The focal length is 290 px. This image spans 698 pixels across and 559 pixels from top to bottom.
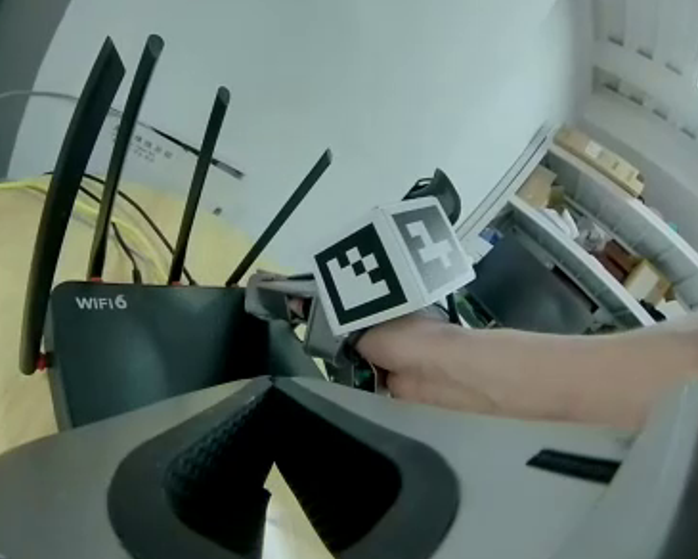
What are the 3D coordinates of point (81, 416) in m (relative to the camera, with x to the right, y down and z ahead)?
(-0.143, 0.086, 0.115)

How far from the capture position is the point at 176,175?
421 millimetres

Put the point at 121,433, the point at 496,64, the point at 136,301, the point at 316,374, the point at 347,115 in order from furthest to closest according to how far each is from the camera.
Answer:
the point at 496,64 > the point at 347,115 > the point at 316,374 > the point at 136,301 > the point at 121,433

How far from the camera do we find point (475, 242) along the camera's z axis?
6.221 feet

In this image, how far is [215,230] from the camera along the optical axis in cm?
46.1

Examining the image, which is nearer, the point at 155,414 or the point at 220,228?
the point at 155,414

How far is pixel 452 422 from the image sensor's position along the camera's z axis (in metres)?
0.080

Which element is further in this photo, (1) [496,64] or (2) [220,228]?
(1) [496,64]

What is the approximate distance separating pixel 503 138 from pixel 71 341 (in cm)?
189.0

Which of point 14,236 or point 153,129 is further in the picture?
point 153,129

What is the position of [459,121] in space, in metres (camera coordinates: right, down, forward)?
(0.362, -0.467, 0.813)

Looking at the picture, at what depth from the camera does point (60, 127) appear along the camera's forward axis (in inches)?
10.15

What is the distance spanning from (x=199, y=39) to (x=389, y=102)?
0.446 metres

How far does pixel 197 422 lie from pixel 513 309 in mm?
1744

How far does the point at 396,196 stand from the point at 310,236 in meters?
0.309

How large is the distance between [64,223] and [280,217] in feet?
0.744

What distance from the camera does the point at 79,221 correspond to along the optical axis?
231mm

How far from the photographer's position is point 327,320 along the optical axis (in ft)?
0.657

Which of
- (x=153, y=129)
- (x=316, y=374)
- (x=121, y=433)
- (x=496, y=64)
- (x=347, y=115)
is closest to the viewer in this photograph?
(x=121, y=433)

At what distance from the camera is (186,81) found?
337 mm

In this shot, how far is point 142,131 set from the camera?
34.3 cm

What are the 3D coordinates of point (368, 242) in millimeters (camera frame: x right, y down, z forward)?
(12, -23, 178)

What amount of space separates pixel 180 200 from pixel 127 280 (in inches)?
9.90
